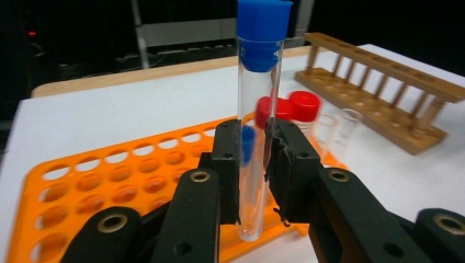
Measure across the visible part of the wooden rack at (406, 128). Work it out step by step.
Actual span ~ 21.1 cm
Edges: (305, 70), (433, 119)
Span in the image = sqrt((433 - 305)**2 + (119 - 70)**2) = 137 px
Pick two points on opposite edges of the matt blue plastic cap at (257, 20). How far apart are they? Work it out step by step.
Actual span ~ 1.3 cm
Edges: (237, 20), (287, 20)
Span in the image = 287 - 237 = 50 px
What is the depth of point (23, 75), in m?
1.152
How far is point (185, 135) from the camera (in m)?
0.235
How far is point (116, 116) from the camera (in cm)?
33.4
